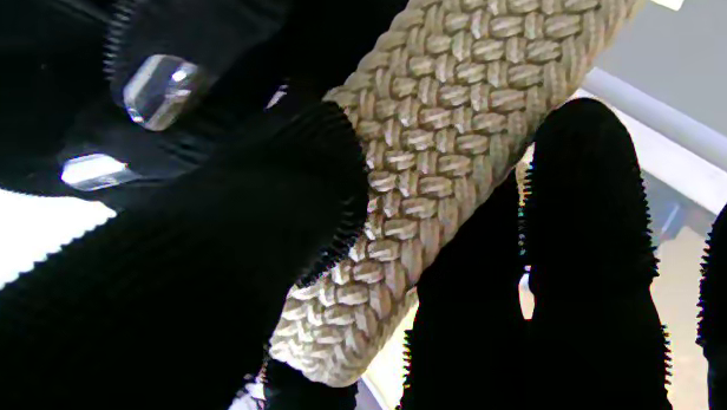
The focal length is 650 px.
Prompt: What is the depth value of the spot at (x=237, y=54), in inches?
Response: Depth: 4.3 in.

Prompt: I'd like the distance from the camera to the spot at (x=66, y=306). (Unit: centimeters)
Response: 6.2 cm, roughly.

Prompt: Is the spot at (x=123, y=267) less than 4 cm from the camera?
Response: no

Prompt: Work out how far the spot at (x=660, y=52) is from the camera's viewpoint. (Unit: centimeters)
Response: 41.4 cm or so.

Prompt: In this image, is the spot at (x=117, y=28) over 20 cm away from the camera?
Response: no

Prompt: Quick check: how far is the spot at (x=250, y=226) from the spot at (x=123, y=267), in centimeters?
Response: Roughly 1.5 cm in a straight line.

